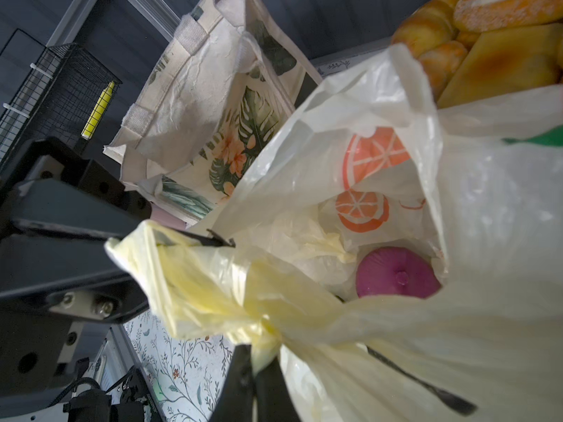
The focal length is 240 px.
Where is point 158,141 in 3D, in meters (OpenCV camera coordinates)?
(-0.193, -0.101, 0.348)

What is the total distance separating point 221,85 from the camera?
1.259 ft

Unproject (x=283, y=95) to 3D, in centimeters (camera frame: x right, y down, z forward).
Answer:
(0.0, -10.9, 23.8)

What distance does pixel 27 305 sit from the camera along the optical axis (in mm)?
79

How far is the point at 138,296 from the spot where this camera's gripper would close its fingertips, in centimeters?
6.2

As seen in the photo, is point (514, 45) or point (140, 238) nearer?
point (140, 238)

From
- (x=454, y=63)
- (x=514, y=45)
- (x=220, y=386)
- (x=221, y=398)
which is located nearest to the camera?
(x=221, y=398)

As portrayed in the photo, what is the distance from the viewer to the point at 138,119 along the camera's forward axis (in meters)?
0.336

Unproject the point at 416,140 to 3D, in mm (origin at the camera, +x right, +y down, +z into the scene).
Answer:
(43, -21, 80)

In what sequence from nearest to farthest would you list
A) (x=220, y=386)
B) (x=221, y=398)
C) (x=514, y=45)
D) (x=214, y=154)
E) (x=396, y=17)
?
1. (x=221, y=398)
2. (x=214, y=154)
3. (x=514, y=45)
4. (x=220, y=386)
5. (x=396, y=17)

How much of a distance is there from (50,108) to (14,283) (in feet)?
1.970

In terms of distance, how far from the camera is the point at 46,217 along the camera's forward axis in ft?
0.267

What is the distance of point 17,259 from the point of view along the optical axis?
7.4cm

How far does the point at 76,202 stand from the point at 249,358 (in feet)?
0.280

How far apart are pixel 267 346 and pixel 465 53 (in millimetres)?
371

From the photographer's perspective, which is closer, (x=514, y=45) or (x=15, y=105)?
(x=514, y=45)

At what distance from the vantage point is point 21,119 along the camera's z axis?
41.7cm

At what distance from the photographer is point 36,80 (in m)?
0.422

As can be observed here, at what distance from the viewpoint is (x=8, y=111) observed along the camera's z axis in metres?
0.401

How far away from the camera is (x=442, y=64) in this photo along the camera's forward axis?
0.304 m

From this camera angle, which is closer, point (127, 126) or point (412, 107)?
point (412, 107)

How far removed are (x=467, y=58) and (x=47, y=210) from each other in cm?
39.1

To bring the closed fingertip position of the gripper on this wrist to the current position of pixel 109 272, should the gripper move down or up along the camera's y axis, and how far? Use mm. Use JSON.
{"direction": "up", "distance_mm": 28}

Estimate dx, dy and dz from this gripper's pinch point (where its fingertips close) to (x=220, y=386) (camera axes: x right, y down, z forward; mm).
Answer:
(-87, 211, 276)

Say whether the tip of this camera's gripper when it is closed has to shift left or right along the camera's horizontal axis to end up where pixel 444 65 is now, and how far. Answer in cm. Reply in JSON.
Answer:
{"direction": "right", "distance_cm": 20.4}
